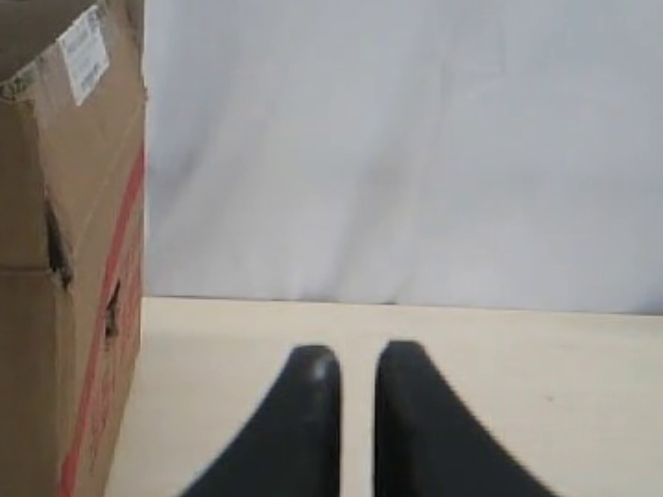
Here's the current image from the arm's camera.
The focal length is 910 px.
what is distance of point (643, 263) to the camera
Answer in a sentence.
In camera coordinates, point (643, 263) has a depth of 70.0 cm.
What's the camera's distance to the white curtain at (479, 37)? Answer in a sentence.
The z-distance from the camera to the white curtain at (479, 37) is 62.4 cm.
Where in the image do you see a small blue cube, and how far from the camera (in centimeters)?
I don't see the small blue cube anywhere in the frame.
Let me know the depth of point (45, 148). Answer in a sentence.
From where the picture was taken, point (45, 148) is about 31.0 cm away.
